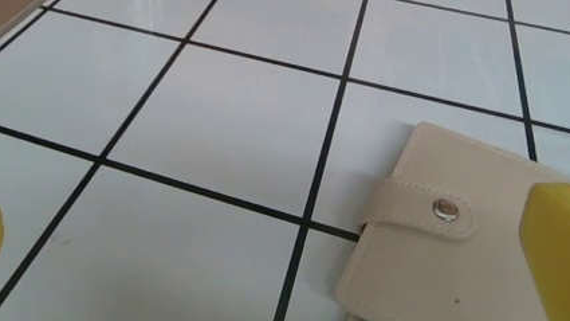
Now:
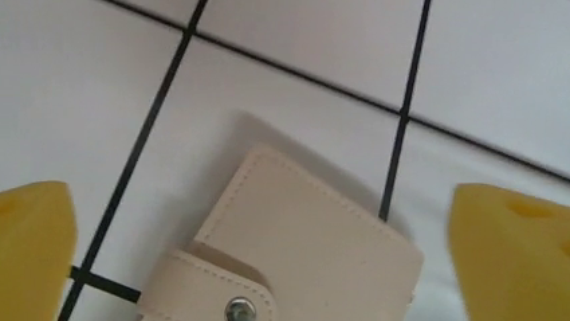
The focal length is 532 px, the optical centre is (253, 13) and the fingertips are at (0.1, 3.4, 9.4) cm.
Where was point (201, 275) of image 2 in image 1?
[407, 188]
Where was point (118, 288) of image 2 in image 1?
[335, 228]
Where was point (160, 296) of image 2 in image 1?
[379, 204]
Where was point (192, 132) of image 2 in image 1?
[363, 133]
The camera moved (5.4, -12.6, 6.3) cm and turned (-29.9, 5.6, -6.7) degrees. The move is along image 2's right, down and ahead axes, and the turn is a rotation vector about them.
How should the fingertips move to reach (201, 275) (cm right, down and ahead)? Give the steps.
Match in image 1: (407, 188)
Lens distortion: small
With the camera's turn undone = (407, 188) rotated by (29.9, -5.6, 6.7) degrees = (342, -84)
Shift in y = -84 − 275 = -359 px
Pixels from centre = -84 − 13 = -97 px
Depth = (focal length × move down − pixels from centre × move ahead) ÷ shift = (532 × (-12.6) − (-97) × 6.3) ÷ (-359) = (-6703.2 − (-611.1)) ÷ (-359) = -6092.1 ÷ (-359) = 17.0 cm
Right of the camera = (x − centre x) × depth ÷ focal length = (201 − 253) × 17.0 ÷ 532 = -1.7 cm
Down from the camera = (y − centre y) × depth ÷ focal length = (275 − 13) × 17.0 ÷ 532 = 8.4 cm
Offset = (right, down, depth) − fingertips = (-1.7, 8.4, 17.0) − (0.1, 3.4, 9.4) = (-1.8, 5.0, 7.6) cm
If I closed now, would that point be between the fingertips? no
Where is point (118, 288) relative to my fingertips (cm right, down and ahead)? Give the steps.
Match in image 1: (335, 228)
Lens distortion: small
With the camera's turn undone = (335, 228) rotated by (29.9, -5.6, 6.7) degrees = (270, -56)
Shift in y = -56 − 288 = -344 px
Pixels from centre = -56 − 13 = -69 px
Depth = (focal length × move down − pixels from centre × move ahead) ÷ shift = (532 × (-12.6) − (-69) × 6.3) ÷ (-344) = (-6703.2 − (-434.7)) ÷ (-344) = -6268.5 ÷ (-344) = 18.2 cm
Right of the camera = (x − centre x) × depth ÷ focal length = (118 − 253) × 18.2 ÷ 532 = -4.6 cm
Down from the camera = (y − centre y) × depth ÷ focal length = (288 − 13) × 18.2 ÷ 532 = 9.4 cm
Offset = (right, down, depth) − fingertips = (-4.6, 9.4, 18.2) − (0.1, 3.4, 9.4) = (-4.7, 6.0, 8.8) cm
If I closed now, would that point be between the fingertips? no
